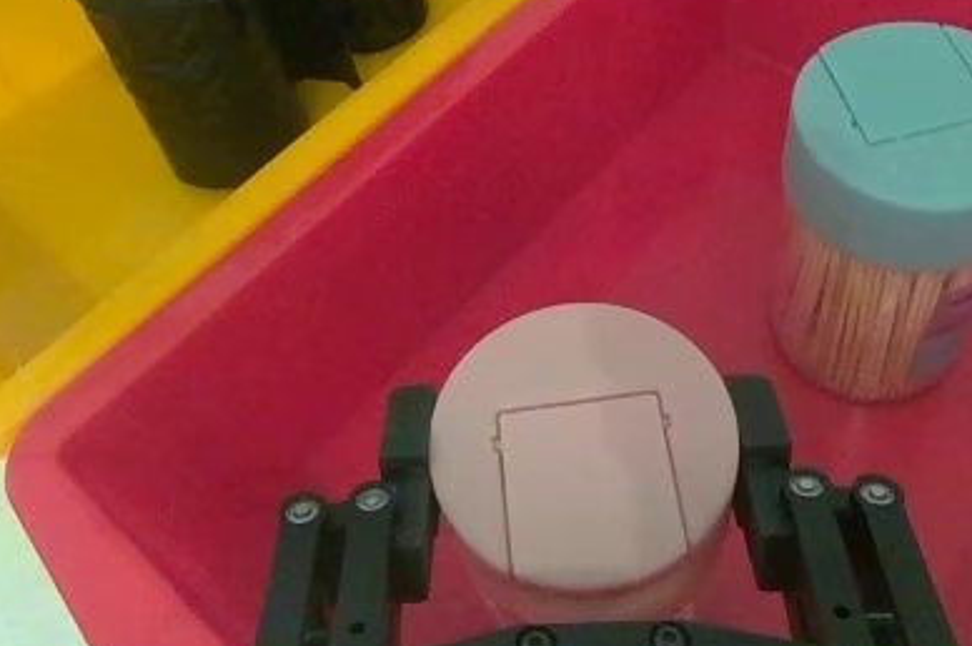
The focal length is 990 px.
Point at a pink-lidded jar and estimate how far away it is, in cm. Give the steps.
Pixel: (582, 464)
Edge pixels: (429, 450), (737, 450)
Span in pixels = 737 − 429 = 308 px
Real span ≈ 4.7 cm
Depth = focal length × real span / span in pixels = 990 × 4.7 / 308 = 15.1 cm
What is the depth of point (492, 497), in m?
0.147
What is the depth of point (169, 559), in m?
0.184
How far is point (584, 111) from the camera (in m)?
0.264
